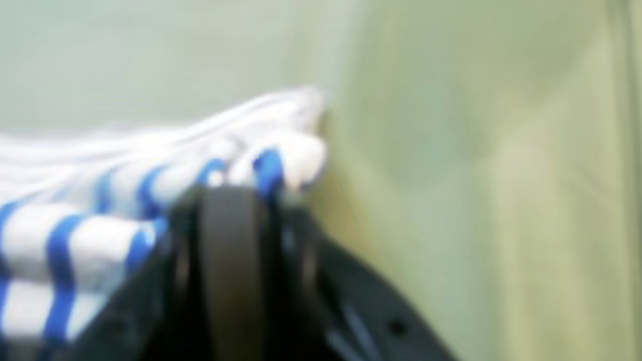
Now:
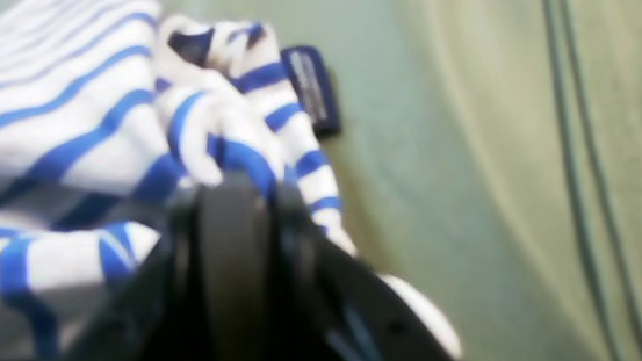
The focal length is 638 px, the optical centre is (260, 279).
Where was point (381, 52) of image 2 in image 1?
out of view
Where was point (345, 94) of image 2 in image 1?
out of view
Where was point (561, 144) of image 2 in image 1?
out of view
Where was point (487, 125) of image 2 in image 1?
out of view
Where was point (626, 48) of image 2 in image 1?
out of view
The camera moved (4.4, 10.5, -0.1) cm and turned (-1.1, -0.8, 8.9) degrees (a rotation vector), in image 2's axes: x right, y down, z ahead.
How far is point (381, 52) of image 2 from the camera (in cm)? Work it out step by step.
Same point in image 1: out of view, so can't triangulate
Depth ≈ 21.2 cm
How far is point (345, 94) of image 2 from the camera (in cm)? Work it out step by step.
Same point in image 1: out of view, so can't triangulate
Depth ≈ 20.6 cm
